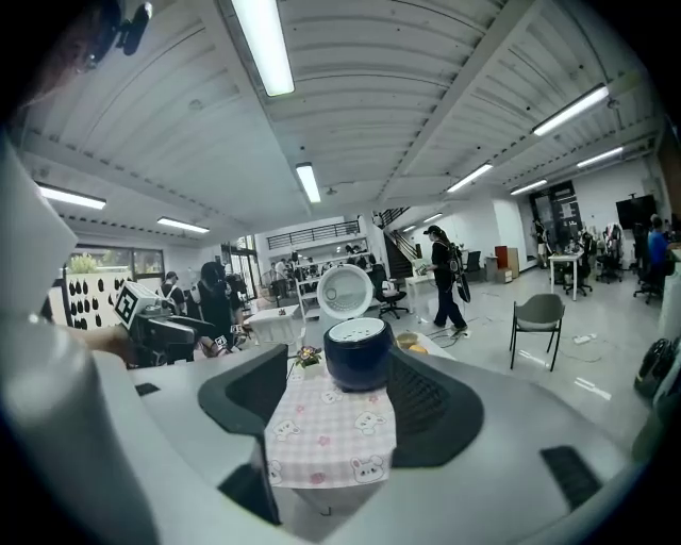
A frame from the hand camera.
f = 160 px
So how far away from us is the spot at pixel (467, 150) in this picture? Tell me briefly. In this image, the depth of the spot at pixel (467, 150) is roughly 2.08 m.
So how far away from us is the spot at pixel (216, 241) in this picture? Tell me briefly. In this image, the depth of the spot at pixel (216, 241) is roughly 4.05 m.
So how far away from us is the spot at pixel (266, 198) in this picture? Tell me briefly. In this image, the depth of the spot at pixel (266, 198) is roughly 2.98 m.
